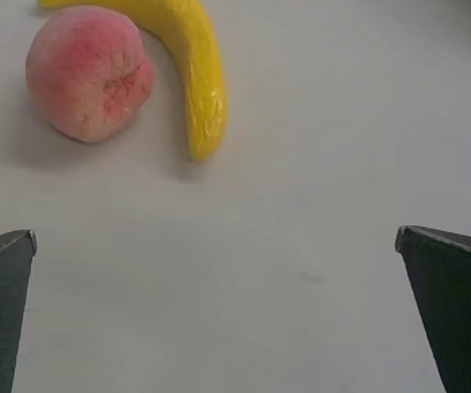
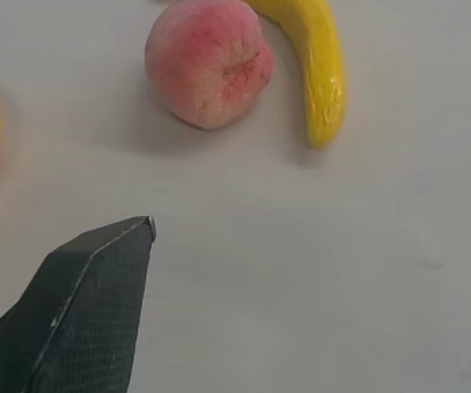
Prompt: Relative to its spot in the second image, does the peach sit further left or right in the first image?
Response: Left

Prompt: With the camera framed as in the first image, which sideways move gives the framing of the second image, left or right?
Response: Left

